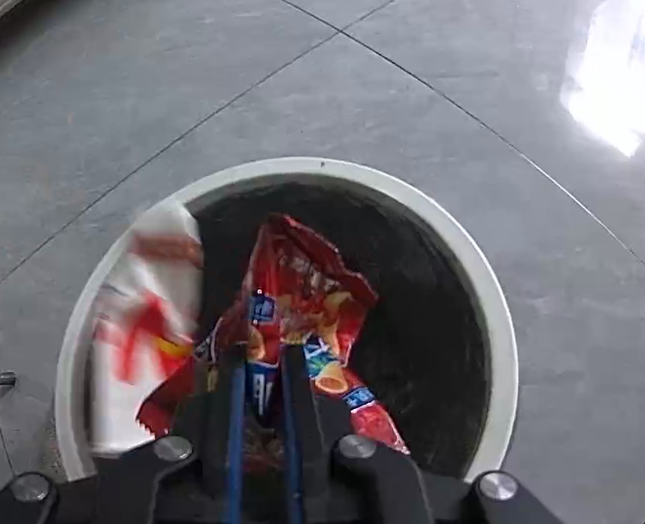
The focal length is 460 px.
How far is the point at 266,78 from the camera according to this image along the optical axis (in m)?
0.700

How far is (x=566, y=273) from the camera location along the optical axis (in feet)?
1.541

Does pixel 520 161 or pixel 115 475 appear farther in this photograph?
pixel 520 161

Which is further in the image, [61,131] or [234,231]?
[61,131]

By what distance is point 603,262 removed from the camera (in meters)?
0.465

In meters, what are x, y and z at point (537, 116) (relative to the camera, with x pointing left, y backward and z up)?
(-0.303, -0.567, 0.194)

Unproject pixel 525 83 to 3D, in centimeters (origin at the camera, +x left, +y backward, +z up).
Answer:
(-30.4, -59.5, 25.2)

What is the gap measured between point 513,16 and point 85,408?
81.3 cm

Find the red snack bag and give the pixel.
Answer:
(304,279)

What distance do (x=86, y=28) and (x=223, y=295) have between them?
3.367ft

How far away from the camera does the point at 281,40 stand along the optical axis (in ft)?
2.432

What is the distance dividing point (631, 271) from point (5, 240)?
3.088 ft

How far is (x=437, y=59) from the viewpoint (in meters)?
0.646

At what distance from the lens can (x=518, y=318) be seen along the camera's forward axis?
0.459 m

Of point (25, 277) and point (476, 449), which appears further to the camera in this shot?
point (25, 277)

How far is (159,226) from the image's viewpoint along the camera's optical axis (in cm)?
25.6

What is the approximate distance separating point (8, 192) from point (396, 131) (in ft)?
2.325

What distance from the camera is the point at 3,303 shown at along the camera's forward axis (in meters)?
0.609
